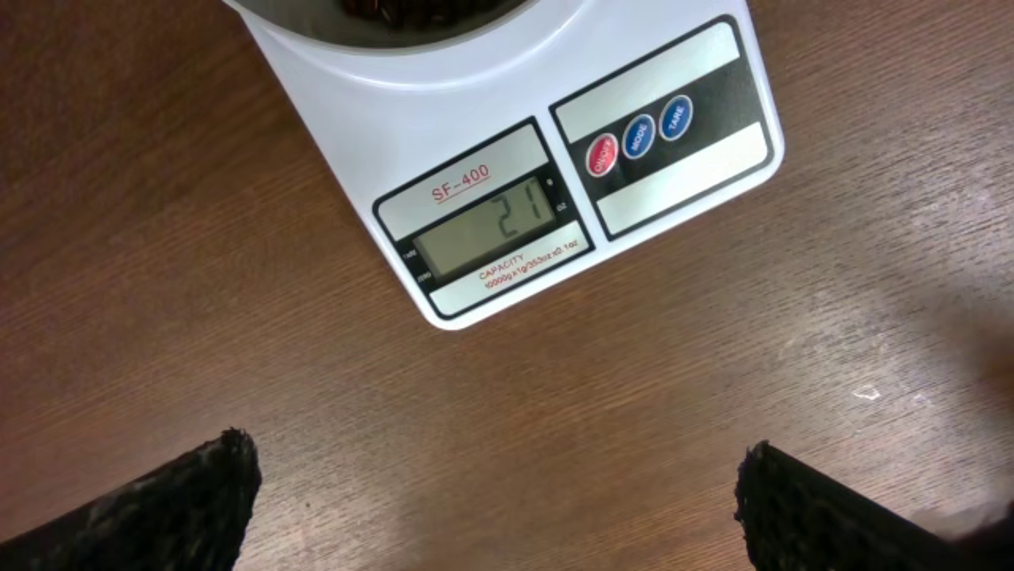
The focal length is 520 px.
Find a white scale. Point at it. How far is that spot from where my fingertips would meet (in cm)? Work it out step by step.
Where the fingertips would meet: at (502, 468), depth ≈ 9.5 cm
White scale: at (529, 140), depth ≈ 18.4 cm
Forward = object depth - fingertip depth = 18.4 - 9.5 = 8.9 cm
Right of the fingertips ≈ 0.9 cm
Down from the fingertips ≈ -8.6 cm
Straight-line distance = √(forward² + right² + down²) = √(8.9² + 0.9² + (-8.6)²) = 12.4 cm
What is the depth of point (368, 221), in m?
0.19
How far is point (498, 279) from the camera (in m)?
0.20
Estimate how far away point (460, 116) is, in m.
0.18
